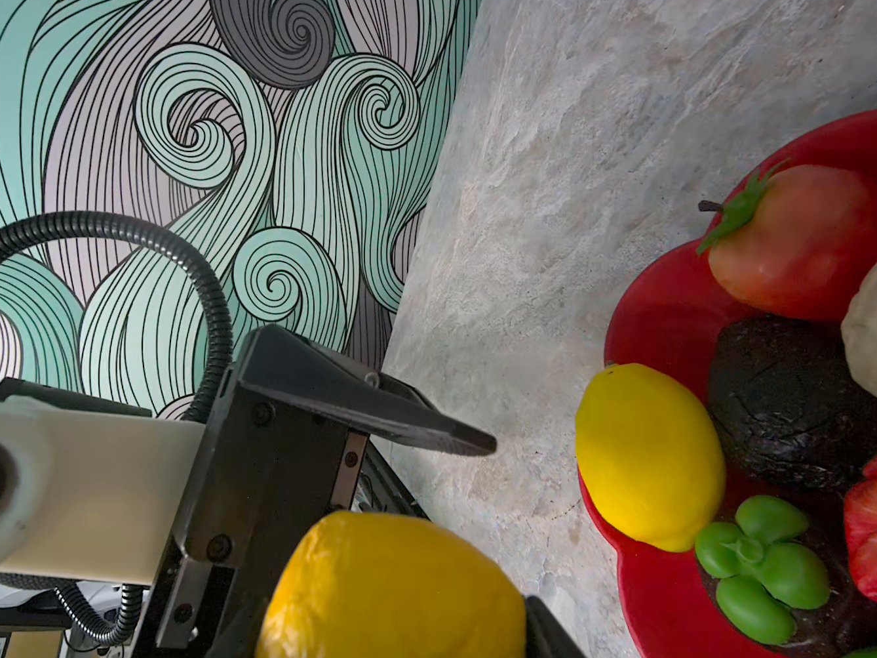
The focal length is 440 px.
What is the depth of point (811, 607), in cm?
16.1
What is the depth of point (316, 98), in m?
0.638
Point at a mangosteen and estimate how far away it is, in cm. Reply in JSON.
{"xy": [758, 565], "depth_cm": 17.4}
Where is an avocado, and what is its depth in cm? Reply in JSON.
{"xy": [794, 401], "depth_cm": 18.0}
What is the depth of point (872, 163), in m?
0.183
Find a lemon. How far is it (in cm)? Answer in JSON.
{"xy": [646, 457], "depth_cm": 21.0}
